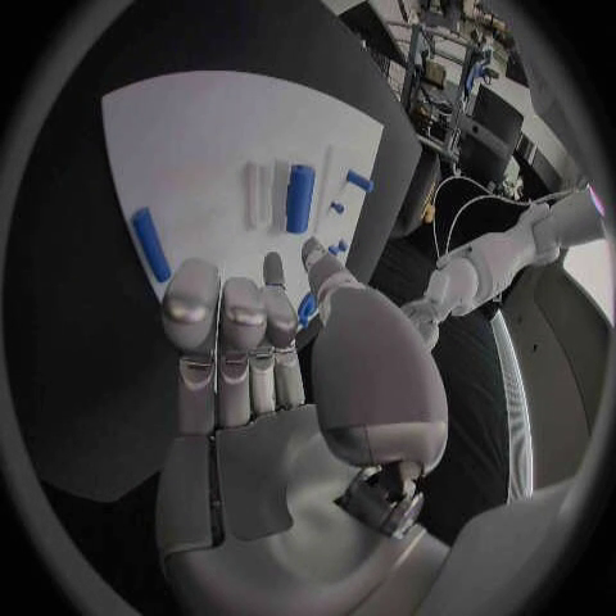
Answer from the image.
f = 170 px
Any idea how wide the cylinder is in m?
Answer: 0.027 m
